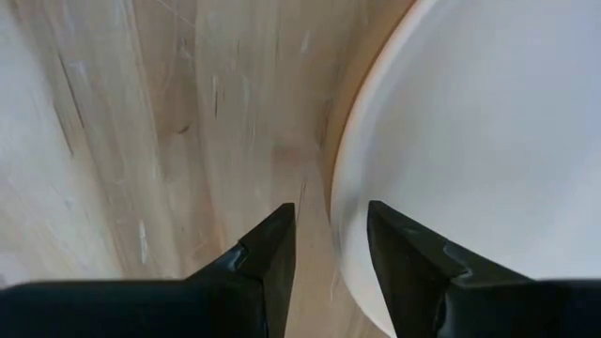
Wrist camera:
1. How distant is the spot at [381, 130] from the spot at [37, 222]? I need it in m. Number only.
0.160
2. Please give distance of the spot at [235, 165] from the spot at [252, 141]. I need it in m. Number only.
0.014
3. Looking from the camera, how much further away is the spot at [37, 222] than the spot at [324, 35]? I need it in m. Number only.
0.038
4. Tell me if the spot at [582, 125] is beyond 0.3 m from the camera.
nope
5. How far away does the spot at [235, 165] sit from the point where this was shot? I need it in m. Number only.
0.128
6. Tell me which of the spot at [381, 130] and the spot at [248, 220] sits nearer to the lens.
spot at [381, 130]
